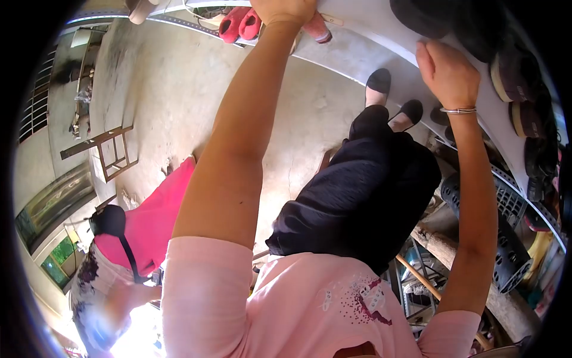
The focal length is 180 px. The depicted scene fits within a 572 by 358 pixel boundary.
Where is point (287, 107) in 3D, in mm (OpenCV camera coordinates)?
(-32, -426, 886)

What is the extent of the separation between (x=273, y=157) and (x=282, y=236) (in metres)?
0.676

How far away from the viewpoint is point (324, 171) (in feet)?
1.333

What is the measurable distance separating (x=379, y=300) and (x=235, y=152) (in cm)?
26.4

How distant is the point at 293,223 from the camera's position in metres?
0.449

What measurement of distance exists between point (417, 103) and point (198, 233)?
29.69 inches

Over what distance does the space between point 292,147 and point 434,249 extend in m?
0.908

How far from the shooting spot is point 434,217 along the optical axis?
93.8 centimetres

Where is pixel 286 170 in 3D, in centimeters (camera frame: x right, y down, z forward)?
(-3.8, -11.5, 104.7)

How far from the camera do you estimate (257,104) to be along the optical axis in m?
0.167

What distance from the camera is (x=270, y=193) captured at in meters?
1.155

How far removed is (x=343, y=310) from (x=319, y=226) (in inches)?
10.07

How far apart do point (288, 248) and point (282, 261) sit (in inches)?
2.74

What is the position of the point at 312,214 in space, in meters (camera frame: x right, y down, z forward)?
(0.044, 0.055, 0.418)

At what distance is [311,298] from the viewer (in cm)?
21.5

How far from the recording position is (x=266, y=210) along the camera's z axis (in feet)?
4.004

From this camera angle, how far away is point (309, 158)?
976 mm

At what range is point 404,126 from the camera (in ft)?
1.994
